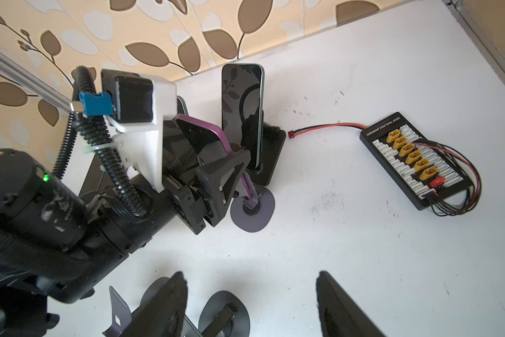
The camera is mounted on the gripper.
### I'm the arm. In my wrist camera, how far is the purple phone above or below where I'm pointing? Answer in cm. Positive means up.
+2.6

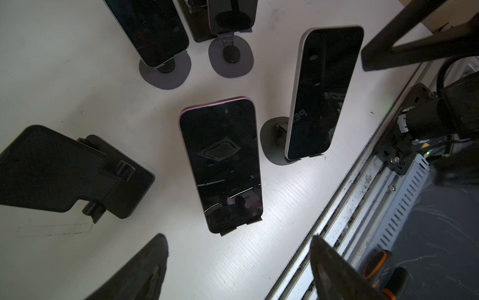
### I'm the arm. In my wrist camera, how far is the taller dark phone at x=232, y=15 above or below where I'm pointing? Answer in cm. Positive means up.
+14.0

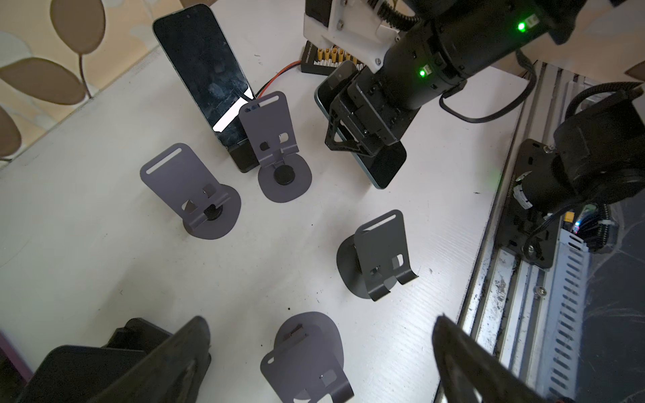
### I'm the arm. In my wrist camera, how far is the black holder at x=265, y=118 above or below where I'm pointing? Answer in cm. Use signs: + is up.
+4.8

